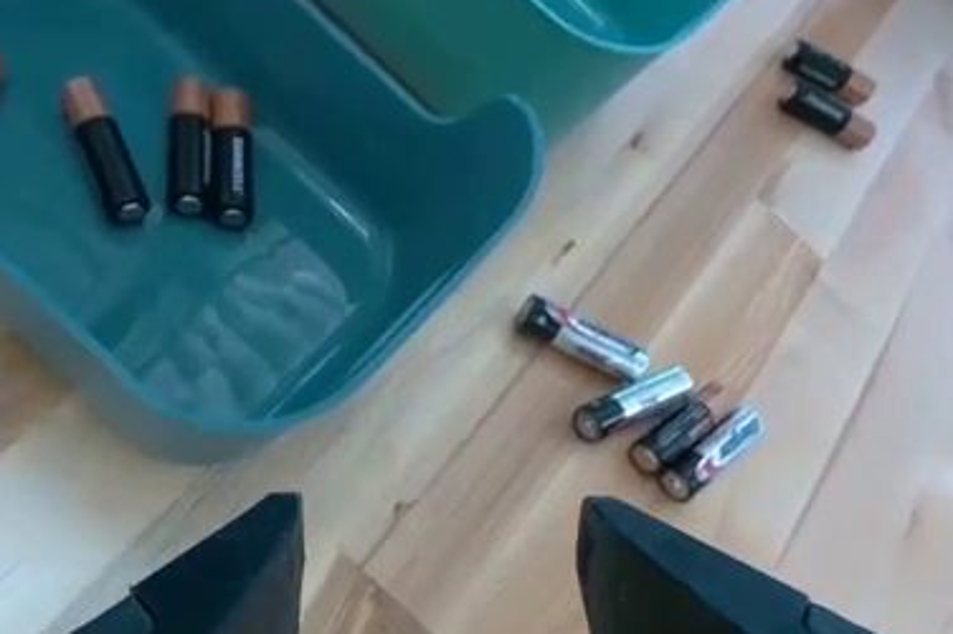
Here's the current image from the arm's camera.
Against the silver-and-black battery at (x=733, y=437), is the teal bin at (x=216, y=328) positioned right or left in this shot?

Left.

Is the gripper's fingertip position short of the silver-and-black battery at (x=733, y=437) after moving 40 cm forward?

Nope.

Would a person carrying the teal bin at (x=216, y=328) over to the silvery-grey battery at (x=660, y=391) have to move it toward the right or the left side of the photo?

Right.

With respect to the image's vertical axis, is the silver-and-black battery at (x=733, y=437) displaced down or up from the teal bin at (x=216, y=328)?

Down.

